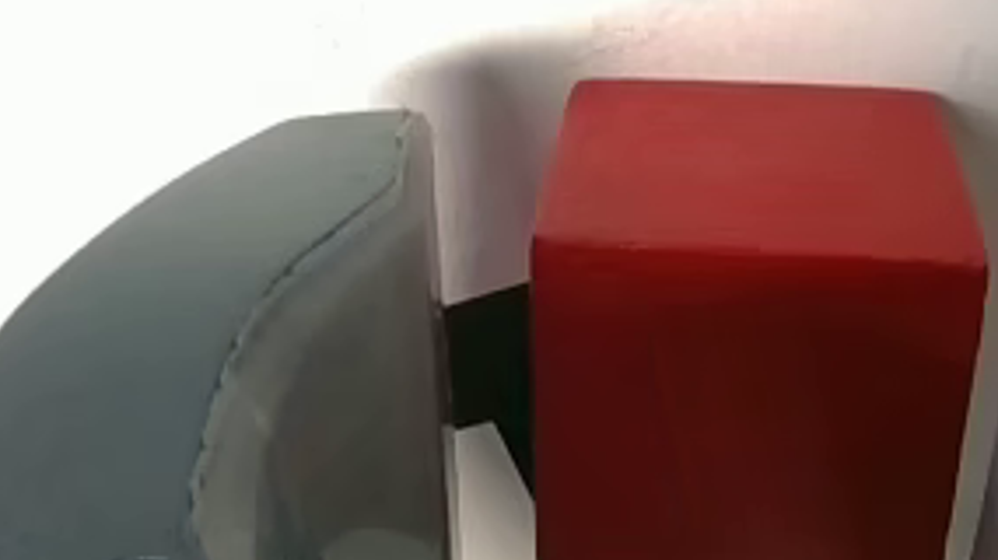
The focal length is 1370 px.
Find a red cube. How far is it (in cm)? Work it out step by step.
Location: (758, 355)
Edges: (528, 325), (982, 355)
Span in the image = sqrt((982 - 528)^2 + (355 - 325)^2) = 455 px
Actual span ≈ 4.0 cm
Depth = focal length * actual span / span in the image = 1370 * 4.0 / 455 = 12.0 cm
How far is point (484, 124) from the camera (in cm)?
16.2
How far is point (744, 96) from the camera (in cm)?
14.8
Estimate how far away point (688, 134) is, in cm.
14.0
